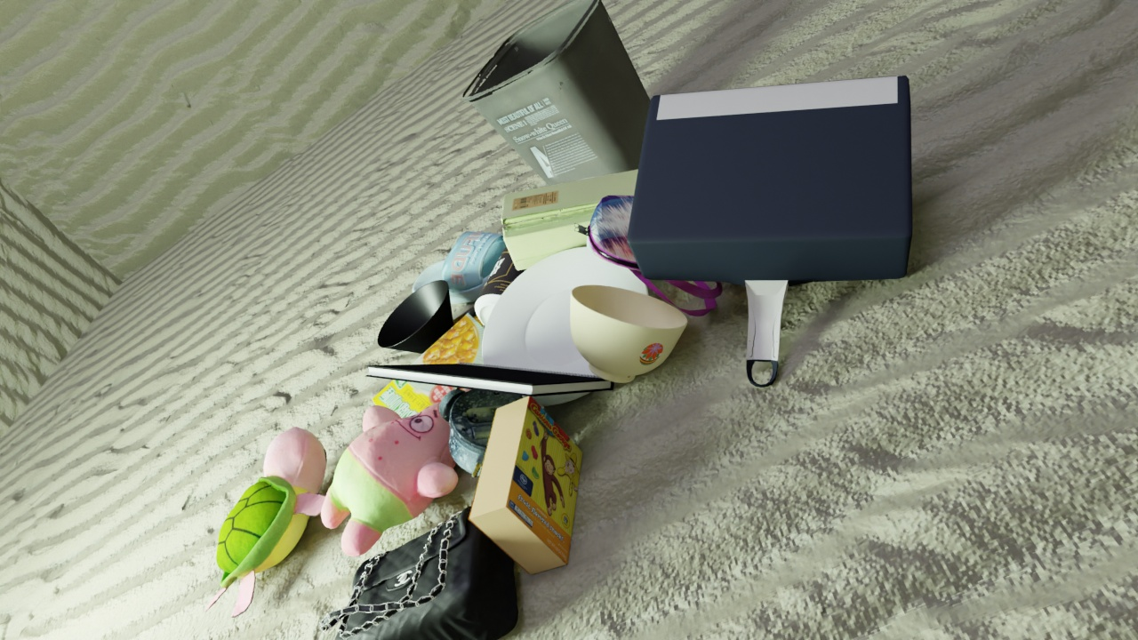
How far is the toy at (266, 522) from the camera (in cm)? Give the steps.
Edges: (311, 432), (206, 609)
Real size: about 24.7 cm
Apparent size = sqrt((311 - 206)^2 + (609 - 432)^2) = 206 px
Focal length: about 820 px
Distance from the camera = focal length * real size / apparent size = 820 * 24.7 / 206 = 98.3 cm
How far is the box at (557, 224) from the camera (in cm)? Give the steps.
Edges: (501, 222), (633, 194)
Real size: about 16.4 cm
Apparent size = sqrt((633 - 501)^2 + (222 - 194)^2) = 135 px
Distance from the camera = focal length * real size / apparent size = 820 * 16.4 / 135 = 99.6 cm
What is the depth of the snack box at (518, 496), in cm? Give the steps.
Edges: (537, 403), (515, 562)
Real size: about 14.5 cm
Apparent size = sqrt((537 - 515)^2 + (562 - 403)^2) = 161 px
Distance from the camera = focal length * real size / apparent size = 820 * 14.5 / 161 = 73.9 cm
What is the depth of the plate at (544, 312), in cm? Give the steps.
Edges: (498, 295), (647, 294)
Real size: about 17.0 cm
Apparent size = sqrt((647 - 498)^2 + (295 - 294)^2) = 149 px
Distance from the camera = focal length * real size / apparent size = 820 * 17.0 / 149 = 93.6 cm
